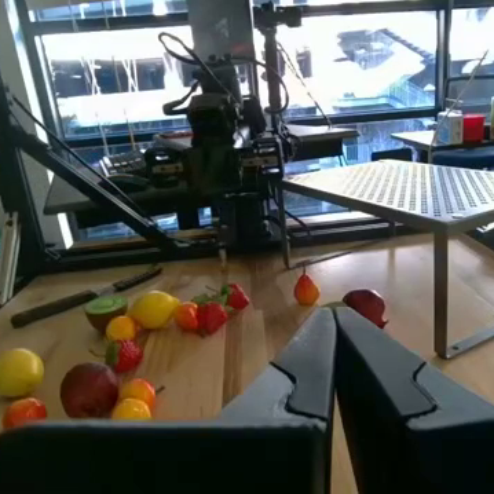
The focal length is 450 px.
Estimate from the photo: is the red strawberry seen at (124, 357) within 20cm of the gripper's fingertips in a straight line?
Answer: No
Imagine someone sliding the red strawberry seen at (124, 357) over to the perforated metal stand seen at (445, 200). Right or left, in the image?
Answer: Right
quick one: in the image, would the perforated metal stand seen at (445, 200) go down or up to get to the red strawberry seen at (124, 357)?
Answer: Down
